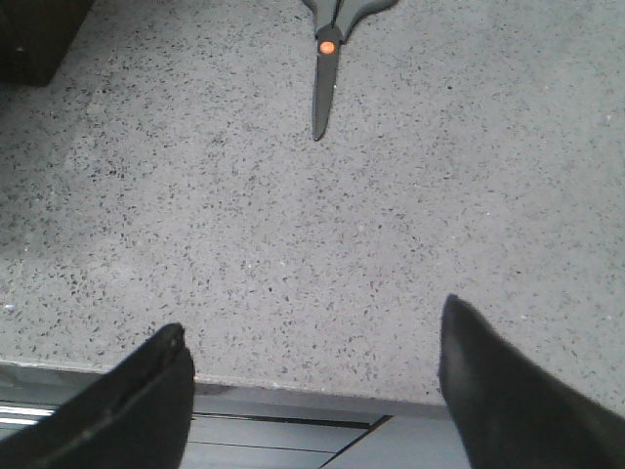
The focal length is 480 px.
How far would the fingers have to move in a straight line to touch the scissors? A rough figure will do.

307 millimetres

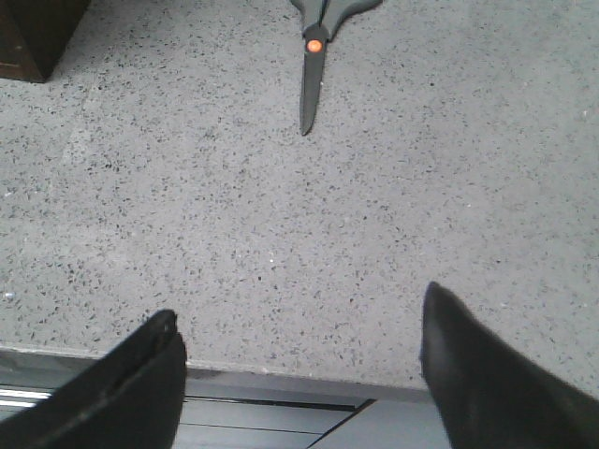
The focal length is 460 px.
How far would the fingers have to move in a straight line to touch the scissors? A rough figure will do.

307 millimetres

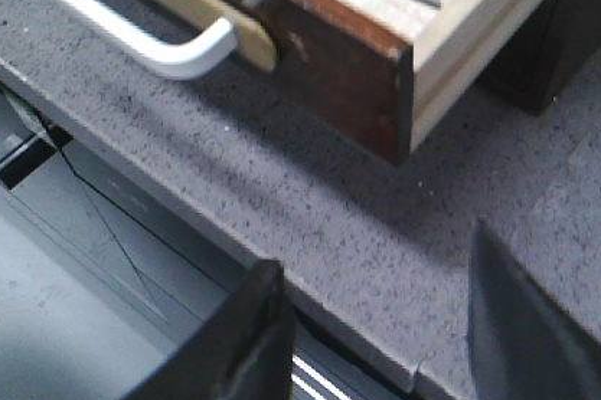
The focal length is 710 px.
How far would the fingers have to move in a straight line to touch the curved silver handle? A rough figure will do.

182 millimetres

